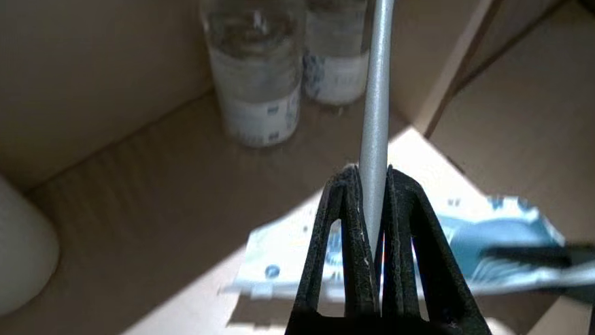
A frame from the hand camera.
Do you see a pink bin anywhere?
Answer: no
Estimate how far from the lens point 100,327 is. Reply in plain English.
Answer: In this image, the depth of point 100,327 is roughly 33.4 centimetres.
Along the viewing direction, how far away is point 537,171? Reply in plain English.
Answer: Measured from the camera, point 537,171 is 127.8 centimetres away.
